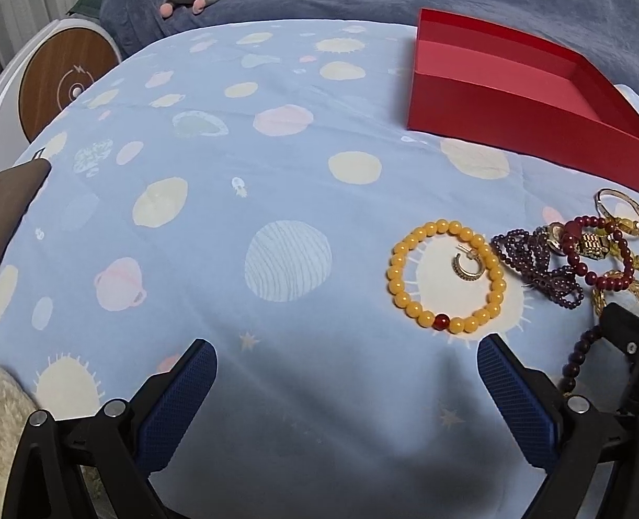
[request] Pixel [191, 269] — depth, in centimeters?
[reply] Looks like 16.6 centimeters.
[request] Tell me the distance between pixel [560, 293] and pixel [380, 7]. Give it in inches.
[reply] Just about 35.0 inches.
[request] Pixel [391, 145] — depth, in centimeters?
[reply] It's about 21.3 centimeters away.
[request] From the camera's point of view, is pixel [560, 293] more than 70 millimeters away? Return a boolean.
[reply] true
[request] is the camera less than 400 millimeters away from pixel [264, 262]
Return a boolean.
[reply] true
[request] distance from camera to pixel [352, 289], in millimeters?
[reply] 154 millimeters or so.
